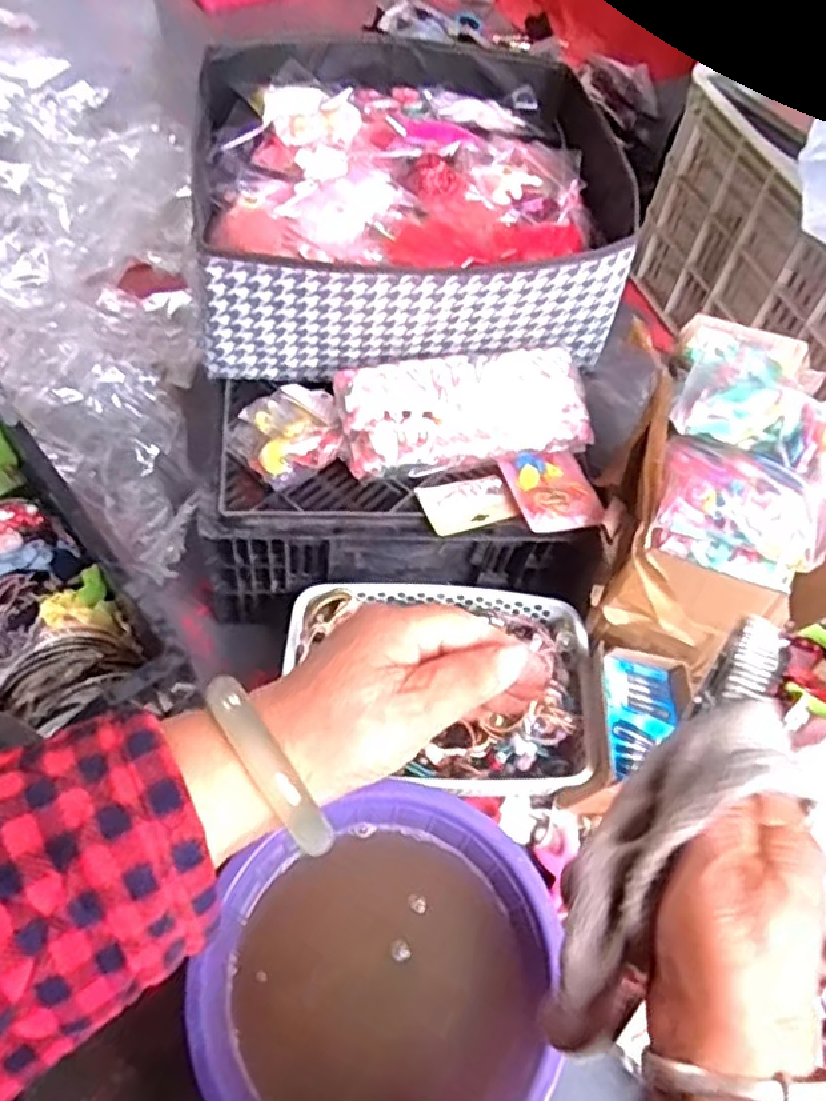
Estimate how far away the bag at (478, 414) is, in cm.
77.0
